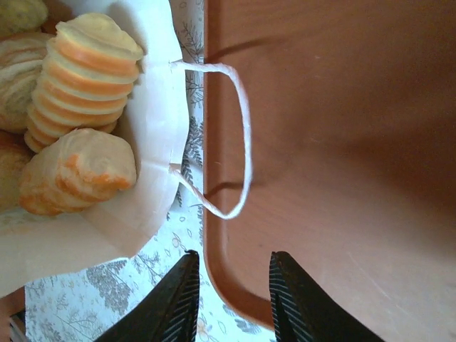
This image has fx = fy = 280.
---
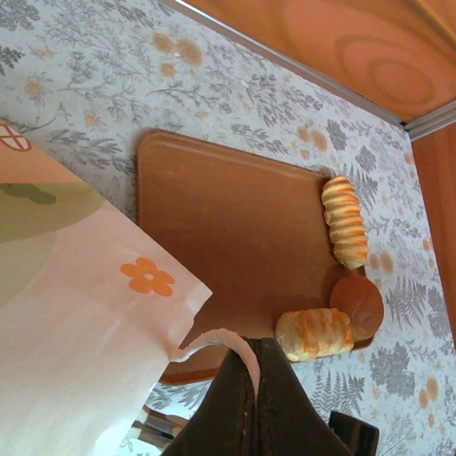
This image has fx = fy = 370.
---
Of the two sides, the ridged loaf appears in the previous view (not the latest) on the left.
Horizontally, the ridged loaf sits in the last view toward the right.
